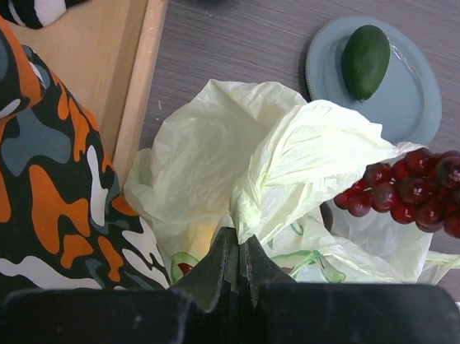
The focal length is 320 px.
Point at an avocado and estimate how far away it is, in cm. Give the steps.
Position in the image: (365, 57)
Endpoints: (350, 93), (379, 28)
Span in pixels = √((379 - 350)² + (93 - 28)²) = 71 px
Physical span ≈ 8.7 cm
Distance from the camera = focal length · physical span / span in pixels = 320 · 8.7 / 71 = 39.2 cm
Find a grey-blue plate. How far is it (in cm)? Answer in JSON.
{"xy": [406, 103], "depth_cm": 46.5}
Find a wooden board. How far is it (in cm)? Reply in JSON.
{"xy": [105, 39], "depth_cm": 35.6}
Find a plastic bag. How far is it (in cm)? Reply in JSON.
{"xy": [312, 146], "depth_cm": 16.5}
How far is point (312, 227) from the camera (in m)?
0.268
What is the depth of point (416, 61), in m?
0.477
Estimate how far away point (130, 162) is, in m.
0.301
